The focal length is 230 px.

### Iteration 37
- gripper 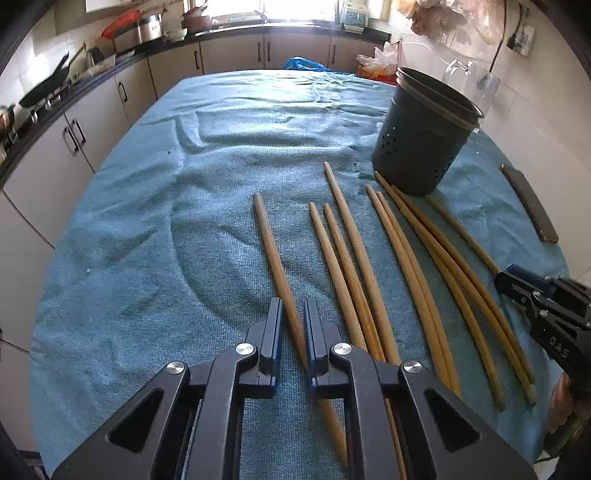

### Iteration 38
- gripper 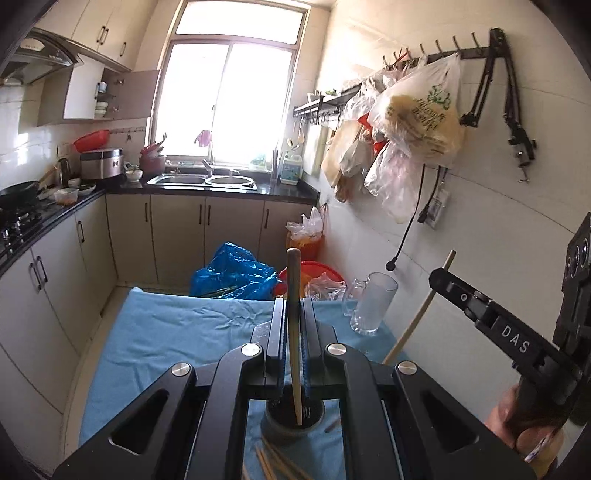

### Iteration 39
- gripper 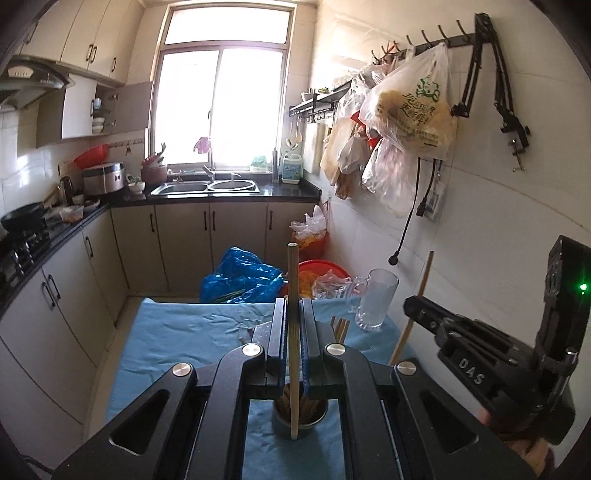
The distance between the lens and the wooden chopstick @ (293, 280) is 0.116 m.
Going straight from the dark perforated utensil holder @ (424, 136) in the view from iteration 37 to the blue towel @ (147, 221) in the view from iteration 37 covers 0.232 m.
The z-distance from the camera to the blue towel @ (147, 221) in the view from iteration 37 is 0.158 m.
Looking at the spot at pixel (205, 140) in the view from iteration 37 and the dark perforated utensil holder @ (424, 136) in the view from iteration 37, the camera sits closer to the dark perforated utensil holder @ (424, 136) in the view from iteration 37.
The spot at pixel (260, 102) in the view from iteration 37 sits 0.277 m from the camera.
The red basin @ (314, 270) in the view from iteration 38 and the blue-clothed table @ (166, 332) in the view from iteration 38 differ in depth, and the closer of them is the blue-clothed table.
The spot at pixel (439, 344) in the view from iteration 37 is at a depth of 0.114 m.
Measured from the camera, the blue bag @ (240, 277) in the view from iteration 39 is 0.926 m away.
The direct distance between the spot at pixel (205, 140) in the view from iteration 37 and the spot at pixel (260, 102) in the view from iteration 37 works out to 0.118 m.
